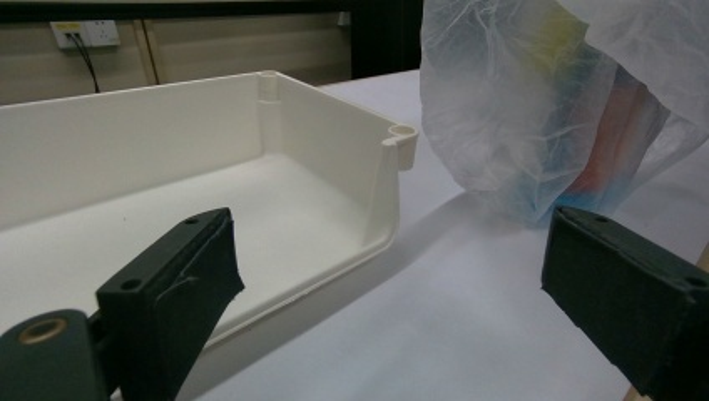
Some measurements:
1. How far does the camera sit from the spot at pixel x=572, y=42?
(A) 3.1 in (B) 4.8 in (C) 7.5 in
(C) 7.5 in
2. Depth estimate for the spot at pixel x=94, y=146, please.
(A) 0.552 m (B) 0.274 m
(B) 0.274 m
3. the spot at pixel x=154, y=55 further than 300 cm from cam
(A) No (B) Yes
(A) No
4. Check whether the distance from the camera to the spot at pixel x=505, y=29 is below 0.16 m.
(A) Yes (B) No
(B) No
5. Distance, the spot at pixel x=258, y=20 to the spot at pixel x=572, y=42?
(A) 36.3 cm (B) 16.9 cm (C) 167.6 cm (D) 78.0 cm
(C) 167.6 cm
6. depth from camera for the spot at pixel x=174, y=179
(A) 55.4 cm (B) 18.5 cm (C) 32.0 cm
(C) 32.0 cm
